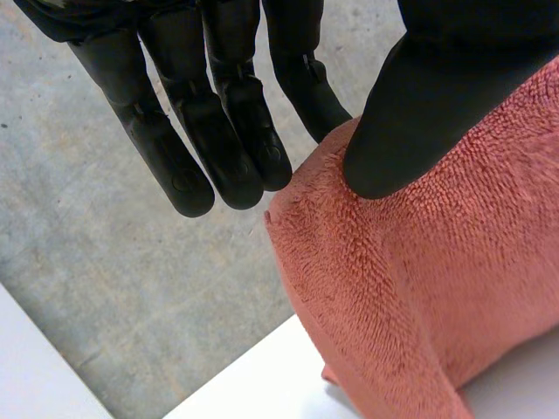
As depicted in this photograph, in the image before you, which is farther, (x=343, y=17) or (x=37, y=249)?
(x=343, y=17)

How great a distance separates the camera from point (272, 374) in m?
0.428

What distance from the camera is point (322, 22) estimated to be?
0.563 m

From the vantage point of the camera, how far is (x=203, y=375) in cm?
52.4

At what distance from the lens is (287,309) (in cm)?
55.4

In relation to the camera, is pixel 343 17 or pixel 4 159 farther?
pixel 343 17

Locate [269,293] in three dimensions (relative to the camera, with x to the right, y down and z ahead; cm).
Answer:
(-1.7, 13.0, 54.7)

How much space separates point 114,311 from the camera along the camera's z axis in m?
0.495

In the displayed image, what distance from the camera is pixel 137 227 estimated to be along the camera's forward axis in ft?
1.647

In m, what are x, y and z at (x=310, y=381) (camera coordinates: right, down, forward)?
(0.033, 0.183, 0.368)

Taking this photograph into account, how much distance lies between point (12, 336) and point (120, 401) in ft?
0.587

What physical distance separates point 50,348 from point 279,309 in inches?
12.71

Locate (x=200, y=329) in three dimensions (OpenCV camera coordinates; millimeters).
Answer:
(-122, 179, 523)

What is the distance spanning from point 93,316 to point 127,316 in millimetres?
47

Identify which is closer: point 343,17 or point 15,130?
point 15,130

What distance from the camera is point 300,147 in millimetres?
557

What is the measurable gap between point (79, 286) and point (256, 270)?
25.6 cm

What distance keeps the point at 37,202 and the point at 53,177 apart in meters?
0.040

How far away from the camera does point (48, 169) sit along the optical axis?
1.556 ft

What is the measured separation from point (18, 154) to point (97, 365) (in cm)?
31.5

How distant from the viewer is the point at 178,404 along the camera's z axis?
0.515m
